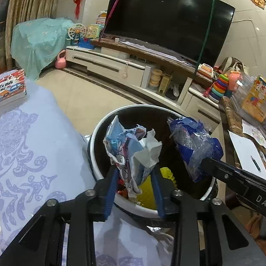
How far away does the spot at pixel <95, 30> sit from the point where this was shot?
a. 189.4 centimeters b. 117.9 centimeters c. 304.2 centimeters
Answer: b
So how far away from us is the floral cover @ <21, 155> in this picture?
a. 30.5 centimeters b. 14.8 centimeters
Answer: b
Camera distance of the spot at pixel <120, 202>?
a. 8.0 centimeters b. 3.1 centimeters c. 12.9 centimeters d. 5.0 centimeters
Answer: c
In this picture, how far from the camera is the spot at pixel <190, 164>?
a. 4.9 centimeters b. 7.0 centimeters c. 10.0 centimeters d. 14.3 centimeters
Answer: d
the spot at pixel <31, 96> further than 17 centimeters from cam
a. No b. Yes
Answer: b
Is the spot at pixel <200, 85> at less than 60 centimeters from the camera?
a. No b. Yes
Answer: a
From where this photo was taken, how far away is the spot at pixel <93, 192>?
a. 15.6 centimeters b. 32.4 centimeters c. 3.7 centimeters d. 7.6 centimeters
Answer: d
